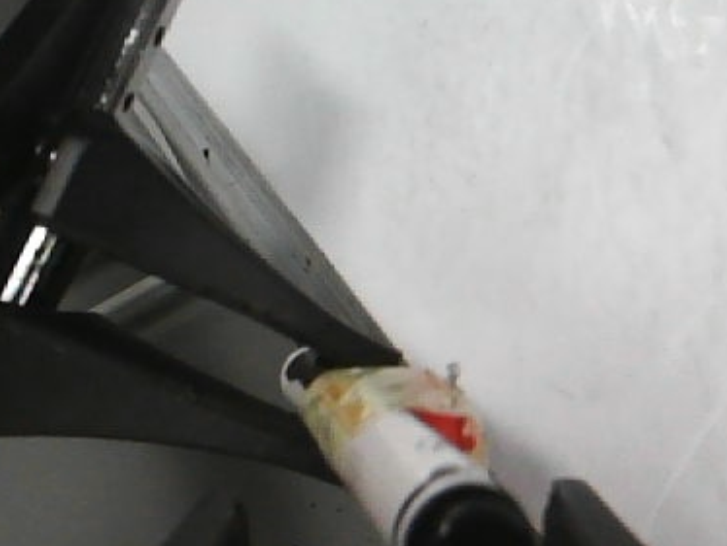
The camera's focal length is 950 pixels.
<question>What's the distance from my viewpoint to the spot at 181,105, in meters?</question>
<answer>approximately 0.341 meters</answer>
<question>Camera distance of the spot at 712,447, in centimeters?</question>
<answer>approximately 20.1 centimeters</answer>
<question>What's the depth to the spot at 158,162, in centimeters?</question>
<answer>approximately 18.7 centimeters</answer>
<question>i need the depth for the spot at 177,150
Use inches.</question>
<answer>approximately 13.3 inches</answer>
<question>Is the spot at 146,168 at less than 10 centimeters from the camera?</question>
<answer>no</answer>
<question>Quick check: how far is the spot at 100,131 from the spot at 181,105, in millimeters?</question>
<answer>approximately 165 millimeters</answer>
